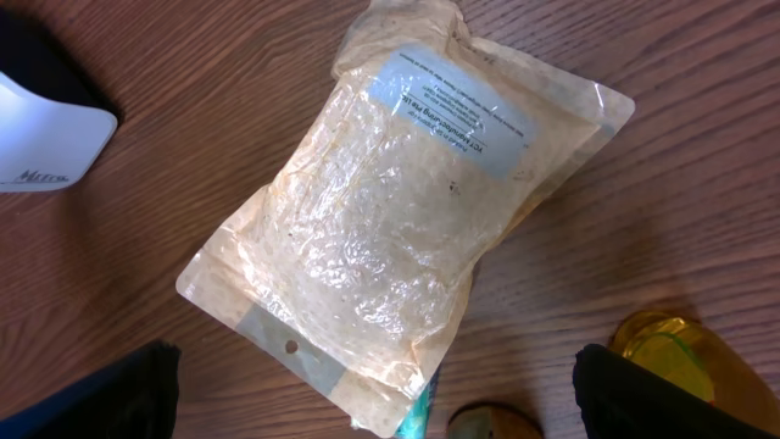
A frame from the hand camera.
<question>Relative to the gripper, how far over to the left or right is the packet at pixel <458, 127>?
A: right: 3 cm
B: left: 3 cm</question>
<answer>A</answer>
<question>I need to line up with the white label at pixel <432, 93>. How far sideways?
A: right: 2 cm
B: left: 2 cm</question>
<answer>A</answer>
<question>Is the bottle at pixel <667, 343> to the gripper's left or to its right?
A: left
B: right</question>
<answer>B</answer>
<question>which way in the cam pic up or down so the jaws face the packet at pixel <458, 127>
A: up
B: down</question>
<answer>A</answer>
<question>Along the approach vector, what's the offset from the TCP to the packet at pixel <458, 127>?
A: 12 cm
B: 25 cm</question>
<answer>A</answer>
